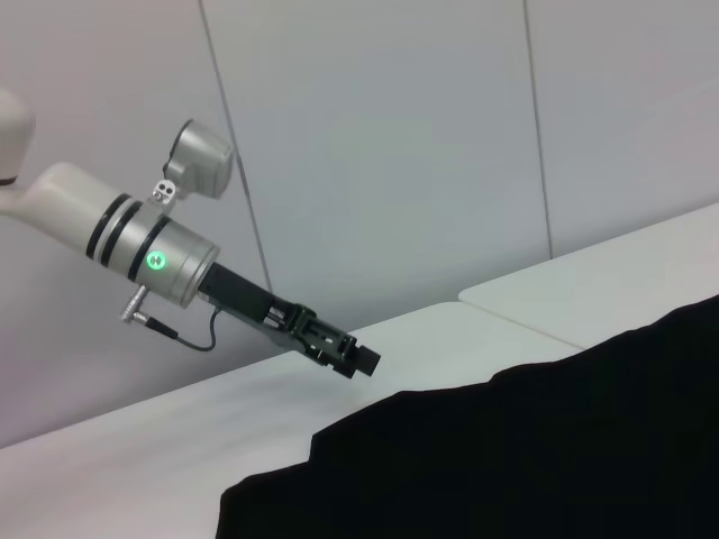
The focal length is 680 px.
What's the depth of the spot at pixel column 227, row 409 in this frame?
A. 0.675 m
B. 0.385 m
A
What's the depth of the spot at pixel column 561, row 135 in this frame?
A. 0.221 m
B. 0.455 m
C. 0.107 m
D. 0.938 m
D
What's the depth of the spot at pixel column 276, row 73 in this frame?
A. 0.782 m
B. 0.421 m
A
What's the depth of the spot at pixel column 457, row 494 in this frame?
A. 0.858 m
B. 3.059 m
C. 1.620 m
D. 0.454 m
D
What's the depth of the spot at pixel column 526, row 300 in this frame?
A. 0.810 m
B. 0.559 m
A
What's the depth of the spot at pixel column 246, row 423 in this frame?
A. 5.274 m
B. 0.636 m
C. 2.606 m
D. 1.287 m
B
